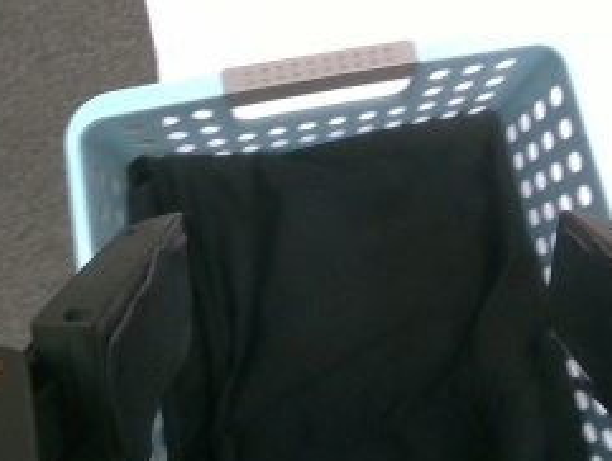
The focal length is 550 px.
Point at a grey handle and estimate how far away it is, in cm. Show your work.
Pixel: (324, 69)
Edges: (223, 89), (415, 57)
Size in the image = sqrt((415 - 223)^2 + (89 - 57)^2) = 195 px
Physical size ≈ 7.9 cm
Distance = focal length * physical size / size in the image = 550 * 7.9 / 195 = 22.3 cm
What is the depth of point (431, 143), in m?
0.280
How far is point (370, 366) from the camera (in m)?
0.261
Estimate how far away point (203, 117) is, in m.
0.235
